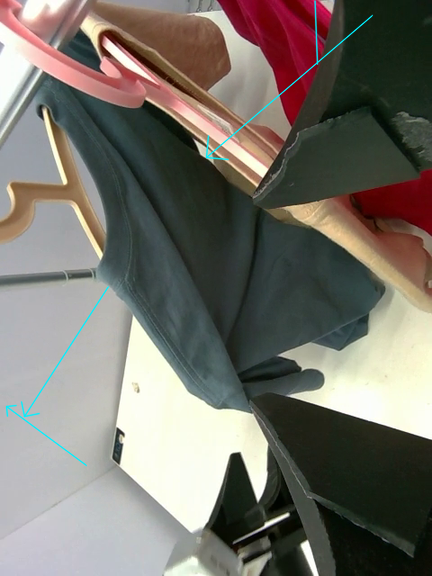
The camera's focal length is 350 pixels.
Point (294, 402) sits 14.4 cm from the camera.
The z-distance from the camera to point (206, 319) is 32.3 cm.
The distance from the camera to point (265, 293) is 44.4 cm.
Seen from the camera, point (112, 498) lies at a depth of 92.2 cm.
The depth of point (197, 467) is 80.5 cm.
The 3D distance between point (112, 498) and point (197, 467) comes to 29.6 cm.
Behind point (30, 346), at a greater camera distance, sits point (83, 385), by 14.4 cm.
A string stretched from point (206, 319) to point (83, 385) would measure 63.5 cm.
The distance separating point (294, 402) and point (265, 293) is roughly 30.4 cm.
